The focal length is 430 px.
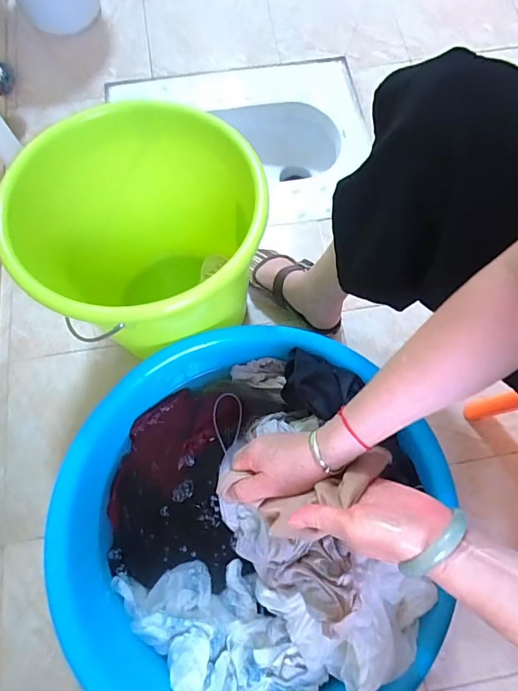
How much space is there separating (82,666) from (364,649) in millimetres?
310

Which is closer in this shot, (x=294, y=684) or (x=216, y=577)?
(x=294, y=684)

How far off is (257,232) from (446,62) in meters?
0.236

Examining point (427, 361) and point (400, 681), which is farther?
point (400, 681)

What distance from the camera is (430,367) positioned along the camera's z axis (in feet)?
1.086

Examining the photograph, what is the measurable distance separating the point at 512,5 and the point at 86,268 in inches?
47.42

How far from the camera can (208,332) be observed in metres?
0.600

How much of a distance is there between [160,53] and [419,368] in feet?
3.351

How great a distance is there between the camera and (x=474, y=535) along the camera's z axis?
651 mm

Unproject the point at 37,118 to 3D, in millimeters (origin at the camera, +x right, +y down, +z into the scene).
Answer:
(-469, -482, 946)

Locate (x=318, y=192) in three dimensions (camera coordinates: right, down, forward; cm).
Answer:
(12.5, -31.8, 89.1)

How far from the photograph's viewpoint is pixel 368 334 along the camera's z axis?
2.534 ft

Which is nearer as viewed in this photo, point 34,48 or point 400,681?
point 400,681

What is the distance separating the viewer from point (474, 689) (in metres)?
0.591

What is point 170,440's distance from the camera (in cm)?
64.0

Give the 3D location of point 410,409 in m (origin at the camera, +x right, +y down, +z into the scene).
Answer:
(0.128, 0.054, 0.354)

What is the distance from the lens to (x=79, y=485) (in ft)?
1.983

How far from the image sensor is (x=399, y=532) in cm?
31.9

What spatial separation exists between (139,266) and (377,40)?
31.83 inches

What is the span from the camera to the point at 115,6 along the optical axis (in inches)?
41.17

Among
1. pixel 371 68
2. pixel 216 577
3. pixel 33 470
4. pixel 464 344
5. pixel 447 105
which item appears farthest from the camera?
pixel 371 68

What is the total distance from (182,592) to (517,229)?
0.581 metres

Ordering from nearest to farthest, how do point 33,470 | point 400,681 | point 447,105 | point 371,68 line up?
point 447,105 < point 400,681 < point 33,470 < point 371,68
